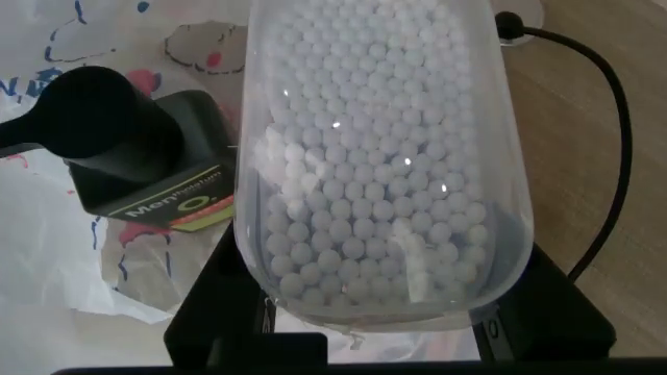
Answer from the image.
Tell me the distance from the camera to the surface at (634, 280). A rough figure will do. Use a full sentence.
The surface at (634, 280) sits 230 millimeters from the camera.

Tell me the distance from the camera to the black bottle located at (104, 135). A rough figure will do. Use a full sentence.
The black bottle located at (104, 135) sits 97 millimeters from the camera.

Tell me the distance from the camera to the surface at (97, 101). A rough figure will do. Use a full sentence.
The surface at (97, 101) sits 99 millimeters from the camera.

Tell me the distance from the camera to the surface at (648, 161). A rough figure will do. Use a full sentence.
The surface at (648, 161) sits 249 millimeters from the camera.

Tell me the distance from the camera to the surface at (540, 175). A rough figure will do. Use a full sentence.
The surface at (540, 175) sits 240 millimeters from the camera.

Tell me the distance from the camera to the surface at (548, 243). A rough figure will do. Use a full sentence.
The surface at (548, 243) sits 227 millimeters from the camera.

what is distance of the surface at (604, 128) to the camera
A rough figure will do. Use a full sentence.
As far as I can tell, the surface at (604, 128) is 249 millimeters from the camera.

